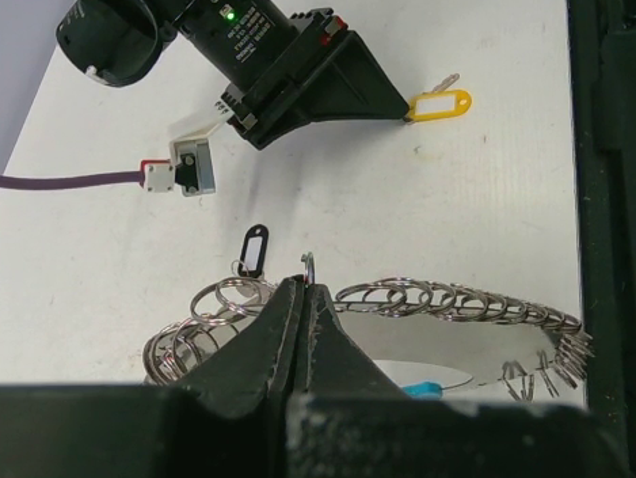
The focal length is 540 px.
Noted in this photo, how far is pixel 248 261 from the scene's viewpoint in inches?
16.92

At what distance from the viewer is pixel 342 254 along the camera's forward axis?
1.286 ft

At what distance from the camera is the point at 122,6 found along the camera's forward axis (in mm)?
316

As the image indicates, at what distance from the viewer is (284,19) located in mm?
339

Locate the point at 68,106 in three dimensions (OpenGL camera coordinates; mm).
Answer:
(-327, 173, -697)

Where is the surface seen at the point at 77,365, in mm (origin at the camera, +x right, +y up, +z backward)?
(-220, -116, -489)

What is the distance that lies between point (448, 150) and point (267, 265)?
0.535ft

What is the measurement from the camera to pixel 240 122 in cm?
35.8

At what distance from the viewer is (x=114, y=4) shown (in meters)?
0.315

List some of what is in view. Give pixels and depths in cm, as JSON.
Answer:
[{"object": "white plug", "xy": [159, 177], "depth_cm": 35.3}, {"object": "tiny green light", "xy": [228, 16], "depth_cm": 32.9}]

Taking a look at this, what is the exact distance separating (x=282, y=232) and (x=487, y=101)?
184 mm

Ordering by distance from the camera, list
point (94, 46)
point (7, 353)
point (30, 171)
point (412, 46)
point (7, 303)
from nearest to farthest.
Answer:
point (94, 46) < point (412, 46) < point (7, 353) < point (7, 303) < point (30, 171)

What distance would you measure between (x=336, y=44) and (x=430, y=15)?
0.467ft

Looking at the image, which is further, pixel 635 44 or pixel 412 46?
pixel 412 46

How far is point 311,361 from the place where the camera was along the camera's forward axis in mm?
90

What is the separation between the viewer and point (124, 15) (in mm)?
320

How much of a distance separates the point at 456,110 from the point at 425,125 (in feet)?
0.082

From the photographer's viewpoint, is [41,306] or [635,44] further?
[41,306]
